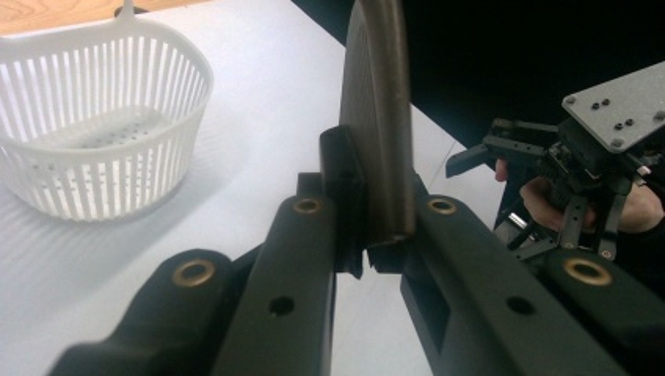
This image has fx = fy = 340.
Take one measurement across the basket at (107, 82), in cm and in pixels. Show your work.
Actual span: about 13.3 cm
Edge pixels: (106, 22), (106, 218)
Apparent span = 218 - 22 = 196 px
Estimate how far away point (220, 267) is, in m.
0.065
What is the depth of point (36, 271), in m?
0.213
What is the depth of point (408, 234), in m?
0.079
